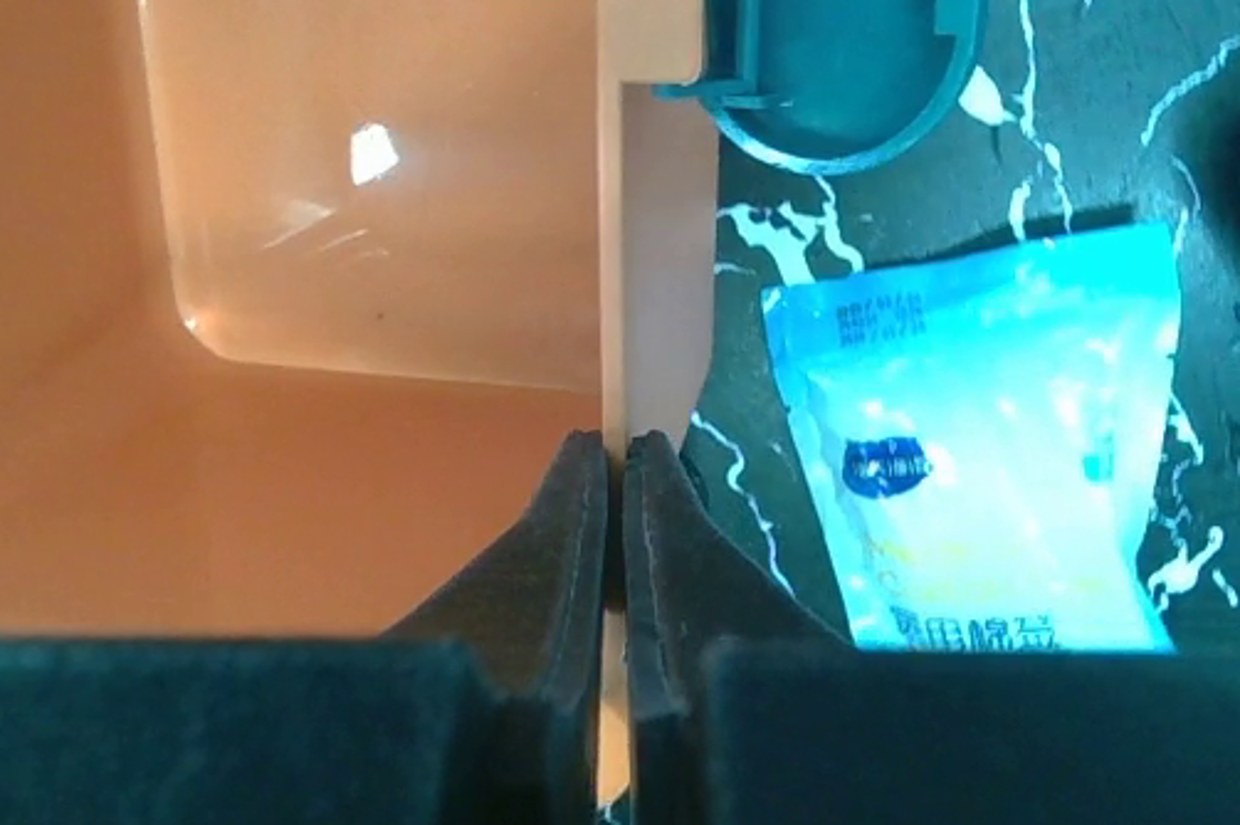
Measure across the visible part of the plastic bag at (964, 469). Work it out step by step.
Physical size ≈ 8.2 cm
Edge pixels: (814, 496), (1161, 435)
Size in the image = √((1161 − 814)² + (496 − 435)²) = 352 px
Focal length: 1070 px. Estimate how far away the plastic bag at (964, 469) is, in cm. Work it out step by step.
Depth = focal length × physical size / size in the image = 1070 × 8.2 / 352 = 24.9 cm
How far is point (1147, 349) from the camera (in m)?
0.238
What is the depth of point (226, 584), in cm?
19.2
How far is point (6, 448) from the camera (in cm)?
21.7
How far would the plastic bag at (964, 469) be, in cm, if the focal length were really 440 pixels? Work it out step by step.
Depth = focal length × physical size / size in the image = 440 × 8.2 / 352 = 10.2 cm
